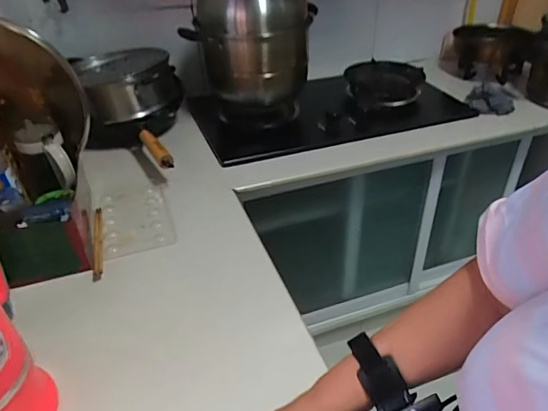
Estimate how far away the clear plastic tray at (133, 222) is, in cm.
89.1
